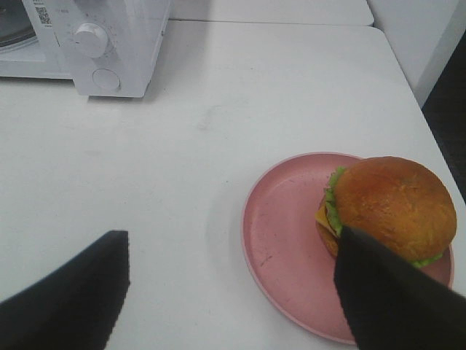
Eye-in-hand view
Query: What distance is the pink plate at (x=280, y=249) from the robot's fingertips? A rough figure will do. Don't use digits.
Result: Twenty-eight centimetres.
Query: What's the approach distance from the fingertips to the burger? A rough figure will do. Don't use digits.
Result: Seventeen centimetres.
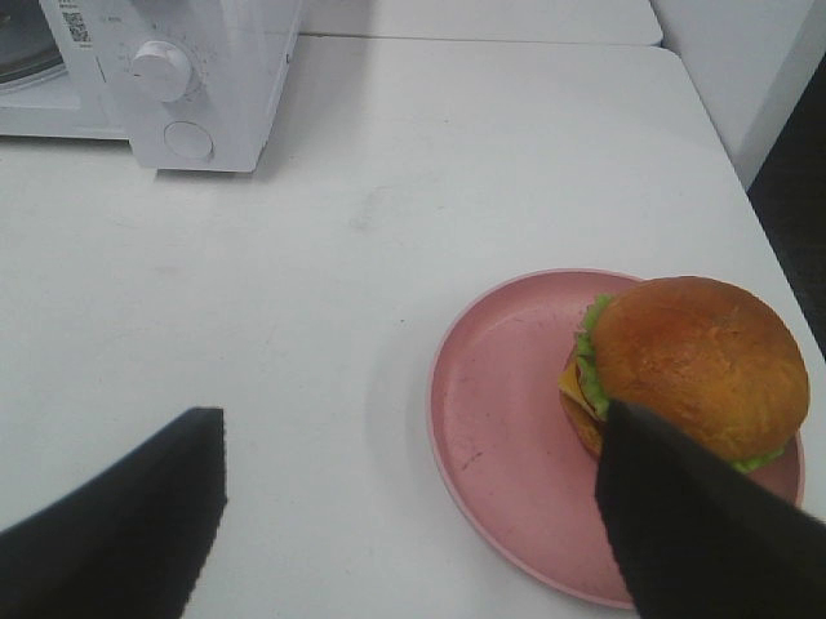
Query: What distance is the pink plate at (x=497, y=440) from the robot's fingertips? A rough figure will do. Don't use digits.
Result: Twenty-eight centimetres.
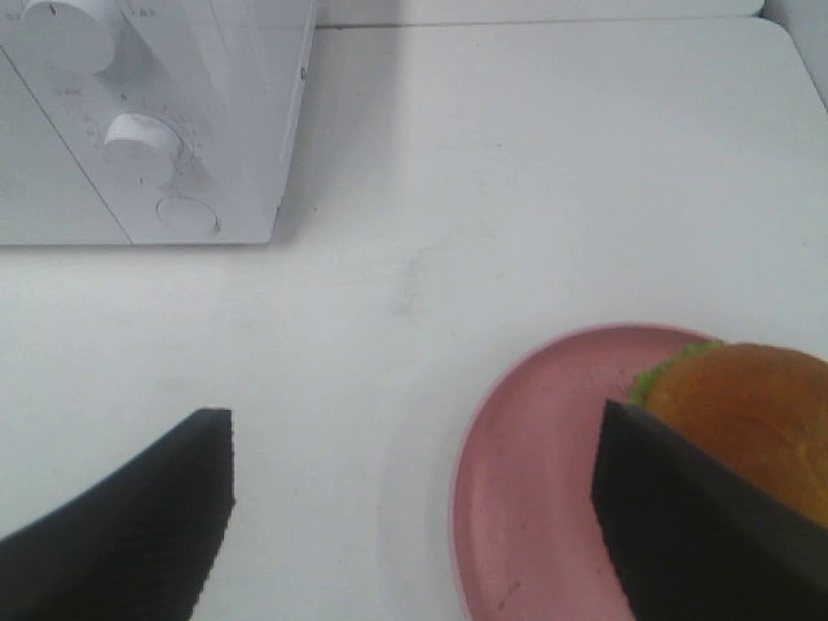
Query: What distance is the pink plate at (x=544, y=505) from the robot's fingertips? A rough figure will do. Don't use digits.
Result: Twenty-five centimetres.
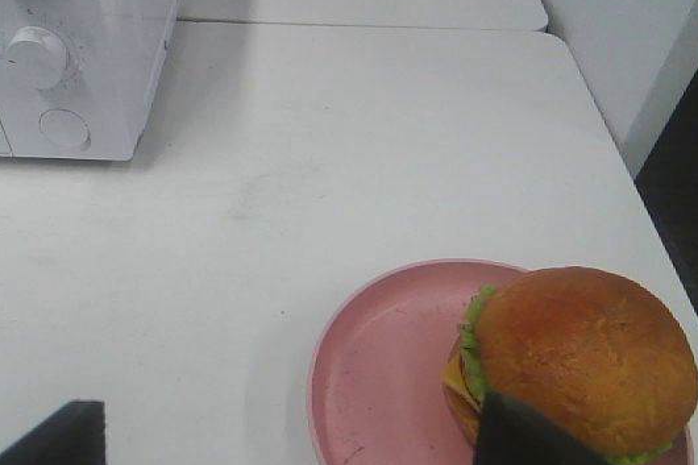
Query: What distance is the burger from the robot's fingertips? A rough figure will do. Don't use digits.
Result: Twenty-three centimetres.
